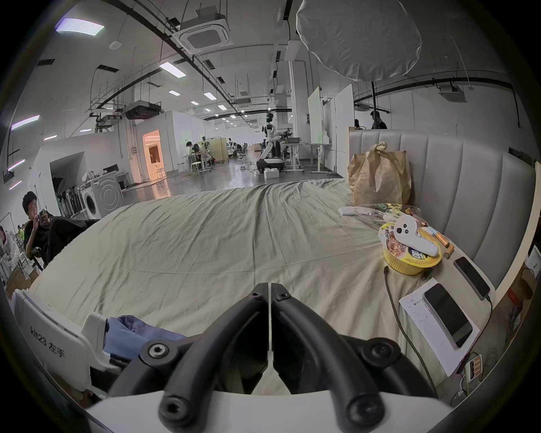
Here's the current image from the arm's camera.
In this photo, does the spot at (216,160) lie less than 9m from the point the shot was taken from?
Yep.

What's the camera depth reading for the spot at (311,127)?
Roughly 3.92m.

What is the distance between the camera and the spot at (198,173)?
Roughly 5.07m.

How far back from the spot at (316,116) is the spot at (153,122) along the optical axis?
Roughly 1.49m.

